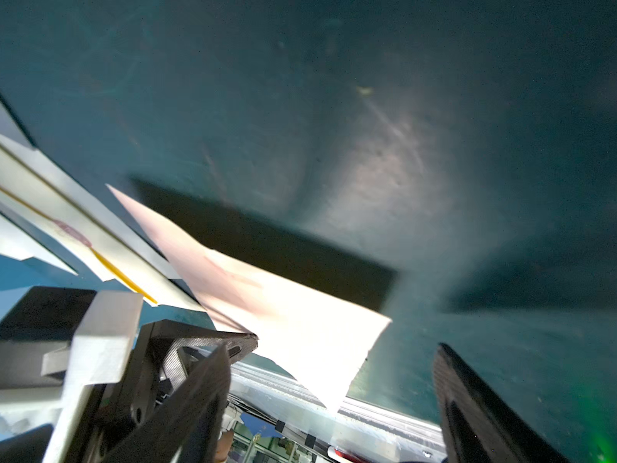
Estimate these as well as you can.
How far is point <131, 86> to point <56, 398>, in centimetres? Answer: 14 centimetres
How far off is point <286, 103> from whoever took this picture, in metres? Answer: 0.07 metres
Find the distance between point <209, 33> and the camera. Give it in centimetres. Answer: 6 centimetres
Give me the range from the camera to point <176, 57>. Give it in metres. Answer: 0.07 metres
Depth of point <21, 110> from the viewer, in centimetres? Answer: 13 centimetres
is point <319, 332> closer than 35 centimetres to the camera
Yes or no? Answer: Yes
